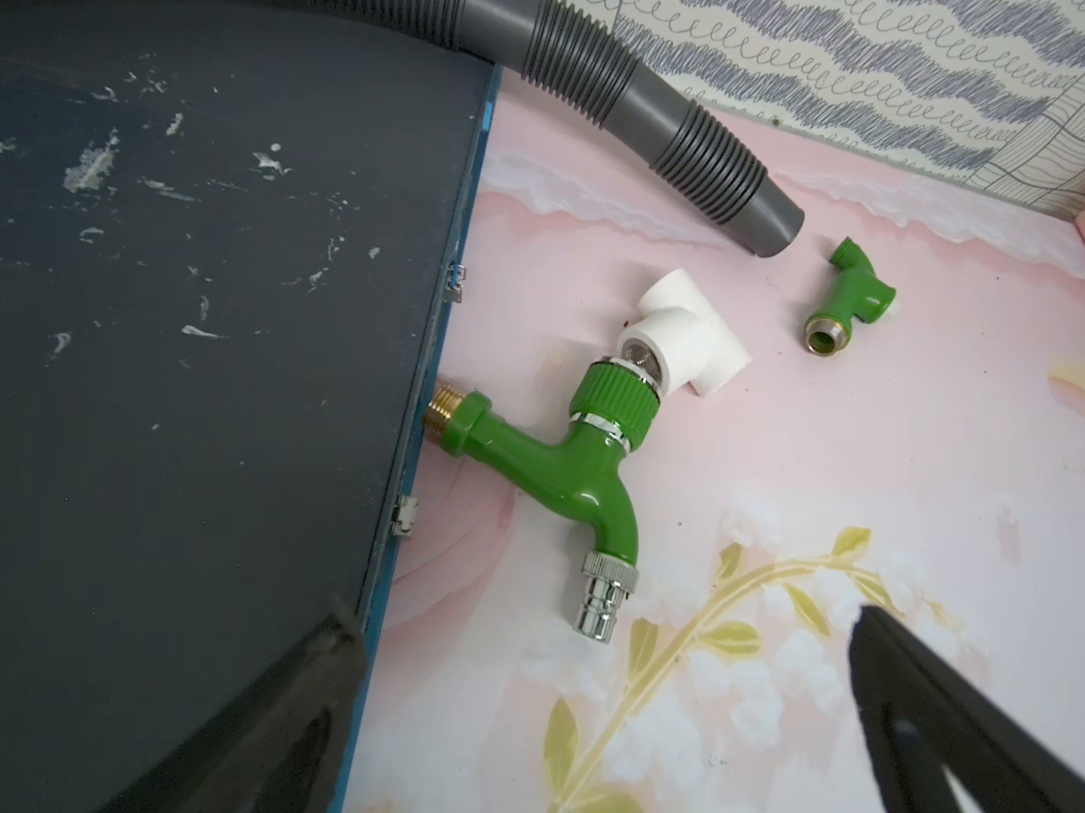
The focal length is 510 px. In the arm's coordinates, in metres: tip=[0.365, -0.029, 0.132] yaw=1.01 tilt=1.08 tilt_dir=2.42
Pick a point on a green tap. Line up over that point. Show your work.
Green tap: pixel (568, 476)
Spot straight below the gripper: (512, 676)
Offset right in the image: about 0.013 m
Offset up in the image: about 0.067 m
Image right, in the arm's axes = (cos(yaw), sin(yaw)) = (cos(1.01), sin(1.01)) = (0.532, 0.847)
Image up, in the arm's axes = (-sin(yaw), cos(yaw)) = (-0.847, 0.532)
Move = offset right * image right + offset up * image up = 0.013 * (0.532, 0.847) + 0.067 * (-0.847, 0.532) = (-0.050, 0.047) m
New position = tip + move = (0.365, -0.029) + (-0.050, 0.047) = (0.315, 0.018) m
Distance to move = sqrt((-0.050)^2 + 0.047^2) = 0.069 m
Lined up to begin with (within 0.02 m)? 0.069 >= 0.02, so no
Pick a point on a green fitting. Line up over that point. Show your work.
Green fitting: pixel (859, 296)
Spot straight below the gripper: (512, 676)
Offset right in the image: about 0.207 m
Offset up in the image: about 0.206 m
Image right, in the arm's axes = (cos(yaw), sin(yaw)) = (cos(1.01), sin(1.01)) = (0.532, 0.847)
Image up, in the arm's axes = (-sin(yaw), cos(yaw)) = (-0.847, 0.532)
Move = offset right * image right + offset up * image up = 0.207 * (0.532, 0.847) + 0.206 * (-0.847, 0.532) = (-0.064, 0.285) m
New position = tip + move = (0.365, -0.029) + (-0.064, 0.285) = (0.301, 0.256) m
Distance to move = sqrt((-0.064)^2 + 0.285^2) = 0.292 m
Lined up to begin with (within 0.02 m)? 0.292 >= 0.02, so no
